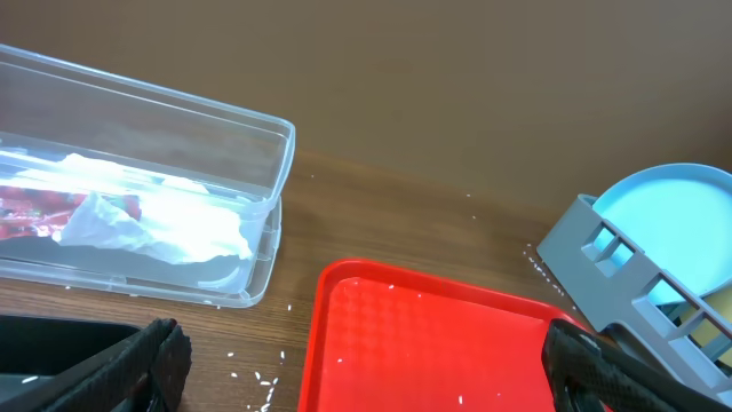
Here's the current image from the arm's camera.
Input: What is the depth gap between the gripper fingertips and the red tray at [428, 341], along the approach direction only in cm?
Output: 17.8 cm
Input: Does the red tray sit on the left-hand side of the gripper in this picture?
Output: no
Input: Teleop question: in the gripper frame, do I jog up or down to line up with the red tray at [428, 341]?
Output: down
